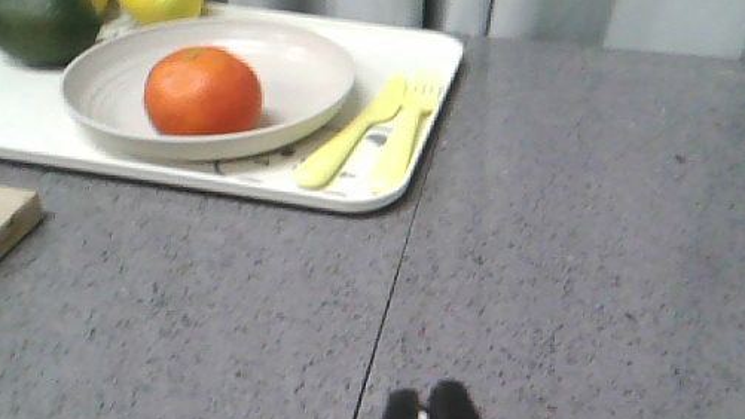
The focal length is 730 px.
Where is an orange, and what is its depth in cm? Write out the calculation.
Pixel: (204, 91)
Endpoints: (144, 90), (260, 90)
Size in the image = 260 − 144 = 116 px
Physical size ≈ 7.0 cm
Depth = focal length × physical size ÷ size in the image = 730 × 7.0 ÷ 116 = 44.1 cm
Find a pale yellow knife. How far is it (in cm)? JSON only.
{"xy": [318, 168], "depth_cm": 46.6}
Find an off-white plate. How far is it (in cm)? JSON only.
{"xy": [302, 69], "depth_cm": 60.0}
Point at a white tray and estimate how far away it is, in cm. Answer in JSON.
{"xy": [8, 110], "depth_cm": 52.2}
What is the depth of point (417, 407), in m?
0.104
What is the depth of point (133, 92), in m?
0.549
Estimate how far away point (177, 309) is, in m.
0.367
